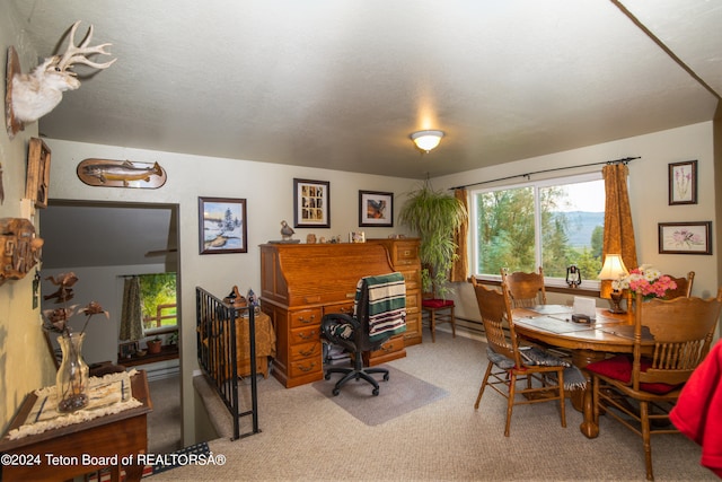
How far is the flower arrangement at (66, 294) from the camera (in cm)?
158.0
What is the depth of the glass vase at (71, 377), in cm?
145.6
